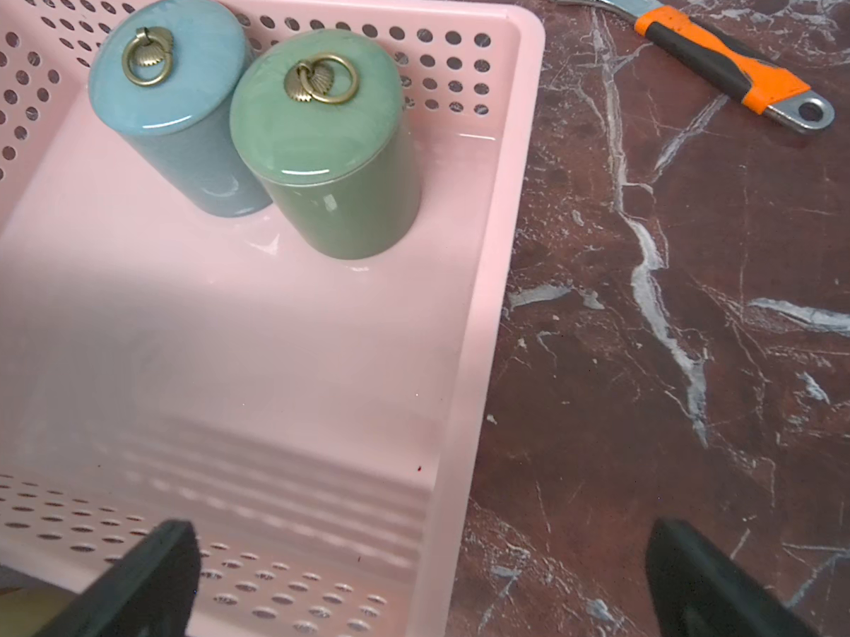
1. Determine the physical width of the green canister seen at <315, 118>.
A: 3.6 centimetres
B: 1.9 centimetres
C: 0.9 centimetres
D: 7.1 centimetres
D: 7.1 centimetres
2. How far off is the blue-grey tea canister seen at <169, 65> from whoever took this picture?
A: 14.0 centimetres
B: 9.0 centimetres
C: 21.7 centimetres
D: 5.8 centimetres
C: 21.7 centimetres
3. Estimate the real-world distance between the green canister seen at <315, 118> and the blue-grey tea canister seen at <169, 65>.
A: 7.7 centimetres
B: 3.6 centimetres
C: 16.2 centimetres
A: 7.7 centimetres
